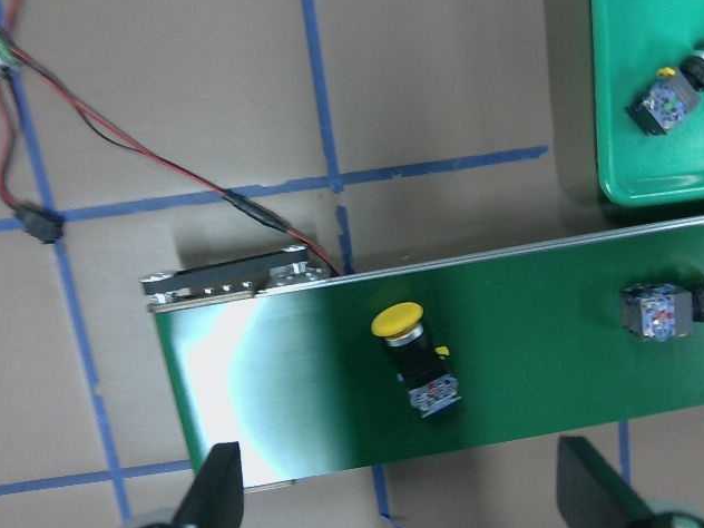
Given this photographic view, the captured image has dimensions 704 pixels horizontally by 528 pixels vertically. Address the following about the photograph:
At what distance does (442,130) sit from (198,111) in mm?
202

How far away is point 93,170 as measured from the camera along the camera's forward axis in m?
0.427

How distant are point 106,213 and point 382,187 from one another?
9.17 inches

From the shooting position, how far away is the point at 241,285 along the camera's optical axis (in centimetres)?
38.8

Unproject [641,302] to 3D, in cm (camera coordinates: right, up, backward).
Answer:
(21.0, -2.8, -37.4)

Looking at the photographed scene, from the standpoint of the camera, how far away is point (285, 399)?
1.284 feet

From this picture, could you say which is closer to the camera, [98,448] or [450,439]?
[450,439]

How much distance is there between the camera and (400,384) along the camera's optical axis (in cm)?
39.4

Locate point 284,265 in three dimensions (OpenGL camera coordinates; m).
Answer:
(-0.053, -0.001, -0.403)

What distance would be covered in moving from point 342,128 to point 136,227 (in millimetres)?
193

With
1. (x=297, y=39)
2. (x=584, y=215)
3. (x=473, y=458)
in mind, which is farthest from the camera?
(x=473, y=458)

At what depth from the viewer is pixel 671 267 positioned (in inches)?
15.41

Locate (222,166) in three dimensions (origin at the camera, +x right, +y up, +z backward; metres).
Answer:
(-0.108, 0.081, -0.432)

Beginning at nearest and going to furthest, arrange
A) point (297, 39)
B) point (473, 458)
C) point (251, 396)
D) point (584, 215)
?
point (251, 396), point (297, 39), point (584, 215), point (473, 458)

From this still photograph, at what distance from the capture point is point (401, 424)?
1.308 ft

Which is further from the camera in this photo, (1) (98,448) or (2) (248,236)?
(1) (98,448)

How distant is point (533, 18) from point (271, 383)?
14.18 inches

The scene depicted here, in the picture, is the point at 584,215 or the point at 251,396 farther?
the point at 584,215

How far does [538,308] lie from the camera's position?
0.389 m

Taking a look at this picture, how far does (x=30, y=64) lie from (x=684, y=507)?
71.4 centimetres

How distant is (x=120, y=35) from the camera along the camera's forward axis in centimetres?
40.9

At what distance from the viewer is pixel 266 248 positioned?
44.5 centimetres

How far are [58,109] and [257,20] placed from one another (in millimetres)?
176
